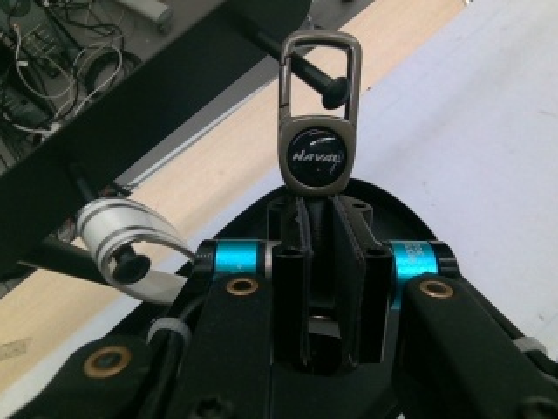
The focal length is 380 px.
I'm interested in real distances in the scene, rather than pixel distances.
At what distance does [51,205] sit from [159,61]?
0.052 m

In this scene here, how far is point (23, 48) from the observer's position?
1.221 metres

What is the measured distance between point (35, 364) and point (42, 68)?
1.318 m

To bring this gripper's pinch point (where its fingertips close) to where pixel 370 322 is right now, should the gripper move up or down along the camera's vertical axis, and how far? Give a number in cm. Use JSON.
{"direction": "down", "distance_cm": 1.7}

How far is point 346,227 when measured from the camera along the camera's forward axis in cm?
9.3

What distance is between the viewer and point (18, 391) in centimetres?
27.8

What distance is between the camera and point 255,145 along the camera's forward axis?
337 millimetres

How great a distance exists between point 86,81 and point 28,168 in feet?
4.608

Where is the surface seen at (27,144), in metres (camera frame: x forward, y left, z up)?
(1.204, 0.807, 0.209)

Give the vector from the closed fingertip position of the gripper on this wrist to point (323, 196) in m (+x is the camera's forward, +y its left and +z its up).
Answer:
(0.004, -0.004, 0.012)

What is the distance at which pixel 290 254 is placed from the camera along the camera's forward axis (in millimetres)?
83

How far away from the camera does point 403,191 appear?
0.279 m

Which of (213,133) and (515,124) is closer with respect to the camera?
(515,124)

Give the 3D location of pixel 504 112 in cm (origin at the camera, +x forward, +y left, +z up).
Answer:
(28.8, -17.3, 7.4)

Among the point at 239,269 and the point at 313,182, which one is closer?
the point at 239,269

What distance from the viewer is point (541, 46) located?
304 mm

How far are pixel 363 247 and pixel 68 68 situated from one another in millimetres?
1535

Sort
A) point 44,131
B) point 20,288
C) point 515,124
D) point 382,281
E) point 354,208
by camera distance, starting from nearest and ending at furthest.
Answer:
point 382,281
point 354,208
point 515,124
point 20,288
point 44,131

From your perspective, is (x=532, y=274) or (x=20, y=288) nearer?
(x=532, y=274)

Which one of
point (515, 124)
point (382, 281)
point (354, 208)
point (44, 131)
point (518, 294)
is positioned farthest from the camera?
point (44, 131)

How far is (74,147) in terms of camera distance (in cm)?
10.4

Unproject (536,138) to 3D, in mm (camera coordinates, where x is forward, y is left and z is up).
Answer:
(275, -188, 52)

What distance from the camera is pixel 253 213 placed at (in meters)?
0.268

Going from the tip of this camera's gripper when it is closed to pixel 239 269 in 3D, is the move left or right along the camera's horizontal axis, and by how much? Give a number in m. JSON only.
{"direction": "left", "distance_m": 0.019}

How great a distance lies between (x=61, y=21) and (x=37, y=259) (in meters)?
1.565

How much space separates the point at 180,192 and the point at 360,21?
231 millimetres

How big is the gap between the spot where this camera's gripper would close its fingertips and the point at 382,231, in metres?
0.167
